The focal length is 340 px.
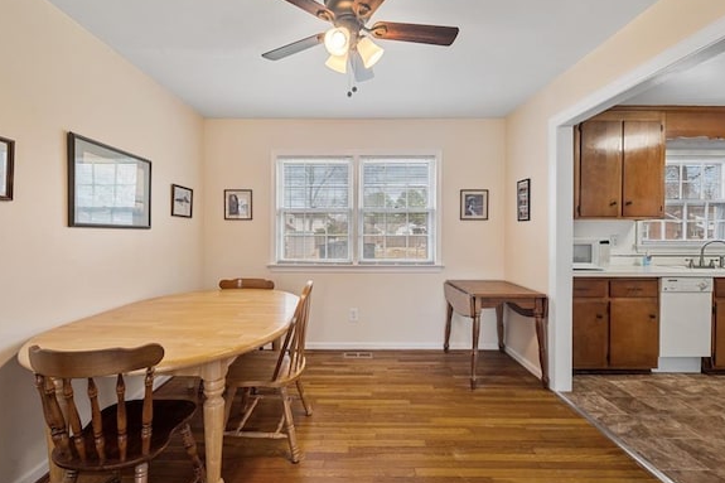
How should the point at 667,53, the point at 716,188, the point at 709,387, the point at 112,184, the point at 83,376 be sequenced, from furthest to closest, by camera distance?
the point at 716,188 > the point at 709,387 > the point at 112,184 > the point at 667,53 > the point at 83,376

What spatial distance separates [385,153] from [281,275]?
5.44 ft

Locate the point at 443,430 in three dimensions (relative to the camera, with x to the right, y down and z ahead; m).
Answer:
(0.50, 1.17, 2.14)

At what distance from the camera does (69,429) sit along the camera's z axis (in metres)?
1.20

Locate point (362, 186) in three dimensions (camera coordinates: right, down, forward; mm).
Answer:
(-4, -586, 3539)

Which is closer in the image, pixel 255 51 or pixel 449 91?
pixel 255 51

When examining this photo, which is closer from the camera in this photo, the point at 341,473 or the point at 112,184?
the point at 341,473

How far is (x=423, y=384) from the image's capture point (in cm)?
277

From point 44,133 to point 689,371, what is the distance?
16.1 feet

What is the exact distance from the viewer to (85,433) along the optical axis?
1333mm

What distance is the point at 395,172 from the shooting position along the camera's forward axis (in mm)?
3569

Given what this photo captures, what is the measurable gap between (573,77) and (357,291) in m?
2.55

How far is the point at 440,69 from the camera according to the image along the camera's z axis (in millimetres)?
2420

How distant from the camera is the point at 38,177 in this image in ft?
5.36

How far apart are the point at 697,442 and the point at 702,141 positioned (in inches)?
116

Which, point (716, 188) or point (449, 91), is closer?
point (449, 91)

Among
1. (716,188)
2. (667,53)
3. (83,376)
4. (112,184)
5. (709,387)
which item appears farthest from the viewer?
(716,188)

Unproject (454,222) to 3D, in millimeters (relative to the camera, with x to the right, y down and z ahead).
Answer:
(949, -201, 3537)

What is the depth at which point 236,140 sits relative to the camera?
347 centimetres

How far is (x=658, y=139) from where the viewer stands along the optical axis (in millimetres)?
3026

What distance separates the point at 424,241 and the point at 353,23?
240cm

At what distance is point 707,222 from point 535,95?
2.37 meters

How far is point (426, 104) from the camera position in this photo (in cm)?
308
